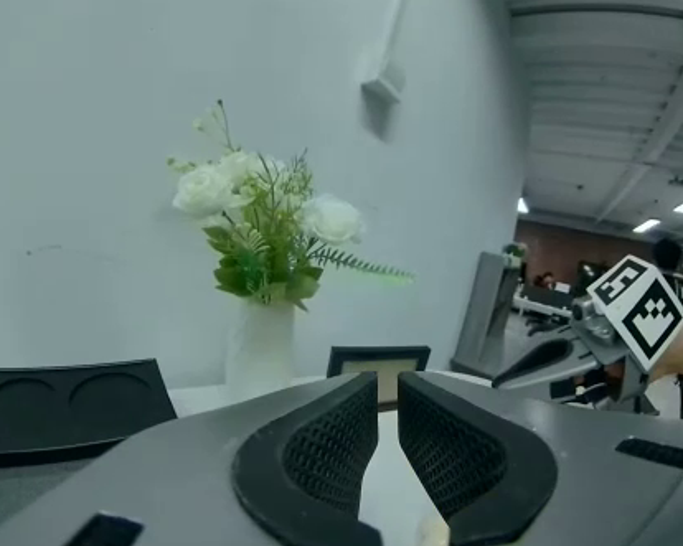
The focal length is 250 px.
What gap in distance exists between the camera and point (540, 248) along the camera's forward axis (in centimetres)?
373.3

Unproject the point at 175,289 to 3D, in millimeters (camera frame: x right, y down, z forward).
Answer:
(-218, 24, 308)

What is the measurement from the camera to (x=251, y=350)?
0.838ft

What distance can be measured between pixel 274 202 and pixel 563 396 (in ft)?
0.955

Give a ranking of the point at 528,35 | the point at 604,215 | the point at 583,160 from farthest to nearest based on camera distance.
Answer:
the point at 604,215 → the point at 583,160 → the point at 528,35

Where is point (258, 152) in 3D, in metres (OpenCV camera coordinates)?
(-0.123, -0.169, 0.332)

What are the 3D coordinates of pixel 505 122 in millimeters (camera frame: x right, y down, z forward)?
(908, -853, 1073)

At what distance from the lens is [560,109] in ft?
4.966

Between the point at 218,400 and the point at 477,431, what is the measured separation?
36.3 centimetres

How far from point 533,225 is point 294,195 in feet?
16.992

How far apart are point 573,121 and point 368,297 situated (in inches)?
112.32

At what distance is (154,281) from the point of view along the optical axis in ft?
0.945

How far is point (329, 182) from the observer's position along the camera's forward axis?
0.429 m

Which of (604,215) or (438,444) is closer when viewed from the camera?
(438,444)

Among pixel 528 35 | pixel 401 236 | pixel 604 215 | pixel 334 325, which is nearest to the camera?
pixel 334 325

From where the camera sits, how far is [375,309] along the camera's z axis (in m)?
0.622

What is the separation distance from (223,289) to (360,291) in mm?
375

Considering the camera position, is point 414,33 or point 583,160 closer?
point 414,33

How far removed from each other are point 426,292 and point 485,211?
0.642 meters

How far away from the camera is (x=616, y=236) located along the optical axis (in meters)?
3.017

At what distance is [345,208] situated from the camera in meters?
0.208

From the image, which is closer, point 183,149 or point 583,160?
point 183,149

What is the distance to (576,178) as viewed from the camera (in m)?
2.516
